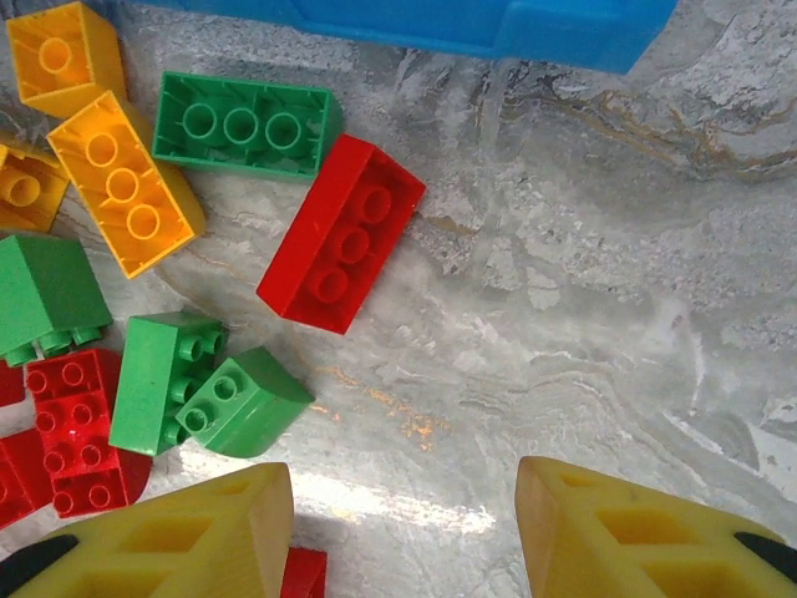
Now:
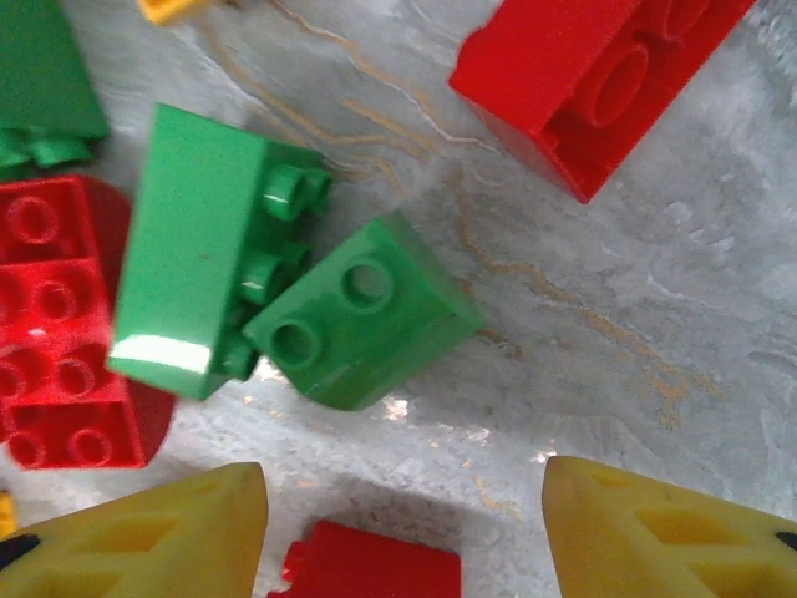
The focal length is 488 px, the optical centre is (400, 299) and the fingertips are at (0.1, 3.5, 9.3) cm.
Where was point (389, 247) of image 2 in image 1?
[234, 369]
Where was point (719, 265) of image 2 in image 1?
[431, 356]
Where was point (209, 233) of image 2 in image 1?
[154, 371]
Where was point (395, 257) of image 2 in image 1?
[237, 373]
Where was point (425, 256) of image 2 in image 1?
[266, 370]
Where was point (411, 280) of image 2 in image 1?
[246, 383]
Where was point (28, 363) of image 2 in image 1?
[66, 451]
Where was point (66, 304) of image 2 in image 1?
[87, 416]
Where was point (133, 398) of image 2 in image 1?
[123, 465]
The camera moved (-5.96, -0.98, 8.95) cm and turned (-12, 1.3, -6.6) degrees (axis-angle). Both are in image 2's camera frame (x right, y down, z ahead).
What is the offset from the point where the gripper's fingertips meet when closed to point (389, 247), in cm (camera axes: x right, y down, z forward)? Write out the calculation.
In image 1: (234, 369)
Lens distortion: small
Without the rotation = (234, 369) rotated by (12, -1.3, 6.6) degrees = (221, 246)
Disparity in x = 221 - 389 = -168 px
Pixels from centre = 221 - 400 = -179 px
Depth = (focal length × move right - pixels from centre × move ahead) / disparity = (488 × (-5.96) - (-179) × 8.95) / (-168) = (-2908.48 - (-1602.05)) / (-168) = -1306.43 / (-168) = 7.8 cm
Right of the camera = (x - centre x) × depth / focal length = (389 - 400) × 7.8 / 488 = -0.2 cm
Down from the camera = (y - centre y) × depth / focal length = (247 - 299) × 7.8 / 488 = -0.8 cm
From the fingertips = (right, down, depth) - fingertips = (-0.2, -0.8, 7.8) - (0.1, 3.5, 9.3) = (-0.3, -4.3, -1.5) cm
Would the fingertips close on that exact spot? no
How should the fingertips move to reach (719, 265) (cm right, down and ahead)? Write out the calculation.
In image 1: (431, 356)
Lens distortion: small
Without the rotation = (431, 356) rotated by (12, -1.3, 6.6) degrees = (419, 256)
Disparity in x = 419 - 719 = -300 px
Pixels from centre = 419 - 400 = 19 px
Depth = (focal length × move right - pixels from centre × move ahead) / disparity = (488 × (-5.96) - 19 × 8.95) / (-300) = (-2908.48 - 170.05) / (-300) = -3078.53 / (-300) = 10.3 cm
Right of the camera = (x - centre x) × depth / focal length = (719 - 400) × 10.3 / 488 = 6.7 cm
Down from the camera = (y - centre y) × depth / focal length = (265 - 299) × 10.3 / 488 = -0.7 cm
From the fingertips = (right, down, depth) - fingertips = (6.7, -0.7, 10.3) - (0.1, 3.5, 9.3) = (6.6, -4.2, 1.0) cm
Would the fingertips close on that exact spot? no
